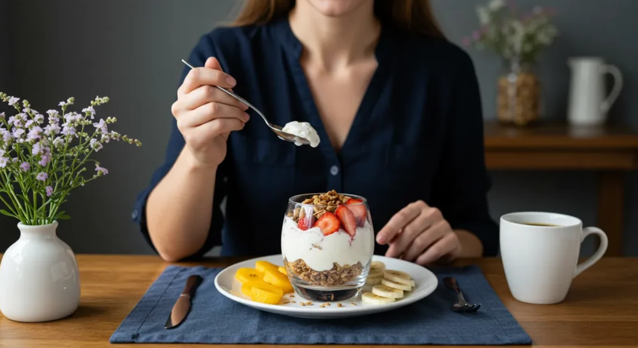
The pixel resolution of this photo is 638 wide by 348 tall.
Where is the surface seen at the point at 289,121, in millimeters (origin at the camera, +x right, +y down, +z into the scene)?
(-66, -115, 1499)

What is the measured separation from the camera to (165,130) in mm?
3023

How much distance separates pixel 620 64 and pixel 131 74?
2.15 m

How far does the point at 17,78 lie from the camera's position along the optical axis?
2950mm

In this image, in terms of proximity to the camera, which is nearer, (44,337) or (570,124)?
(44,337)

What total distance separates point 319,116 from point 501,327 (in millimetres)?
728

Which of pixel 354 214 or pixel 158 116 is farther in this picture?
pixel 158 116

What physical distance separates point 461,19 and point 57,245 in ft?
8.01

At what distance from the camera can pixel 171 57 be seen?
118 inches

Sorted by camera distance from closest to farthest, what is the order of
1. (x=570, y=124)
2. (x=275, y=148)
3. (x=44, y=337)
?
(x=44, y=337) < (x=275, y=148) < (x=570, y=124)

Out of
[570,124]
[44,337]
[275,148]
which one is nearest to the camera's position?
[44,337]

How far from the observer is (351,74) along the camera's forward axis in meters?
1.60

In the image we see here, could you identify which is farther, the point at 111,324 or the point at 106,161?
the point at 106,161

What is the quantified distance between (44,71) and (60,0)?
1.03 ft

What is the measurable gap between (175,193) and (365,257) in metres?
0.46

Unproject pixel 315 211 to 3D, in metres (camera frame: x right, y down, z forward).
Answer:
(0.00, 0.05, 0.93)

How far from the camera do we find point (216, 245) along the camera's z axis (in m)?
1.41

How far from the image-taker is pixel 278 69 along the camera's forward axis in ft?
5.09

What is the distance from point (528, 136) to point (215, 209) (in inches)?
59.3

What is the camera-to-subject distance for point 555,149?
255 cm

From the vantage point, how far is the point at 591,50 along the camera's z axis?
3.02 metres

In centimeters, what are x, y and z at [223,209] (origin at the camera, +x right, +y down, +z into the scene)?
(-42, 16, 300)

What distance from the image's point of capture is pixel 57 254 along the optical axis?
91 centimetres
